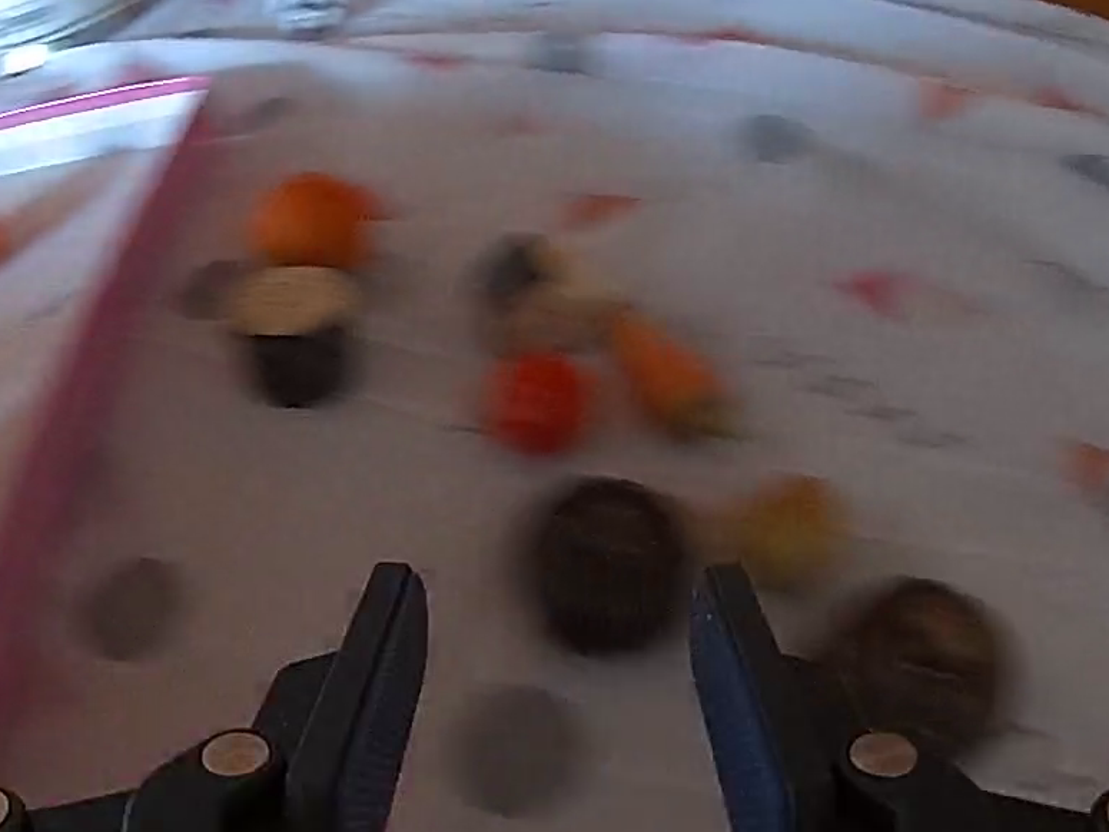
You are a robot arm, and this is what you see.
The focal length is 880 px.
Q1. Planning a pinch grasp: is the red tomato narrower than the 6 centimeters finger gap? Yes or no?
A1. yes

Q2. Give me the depth of the red tomato. (Unit: centimetres) A rough figure will do. Leave out the unit.
A2. 22

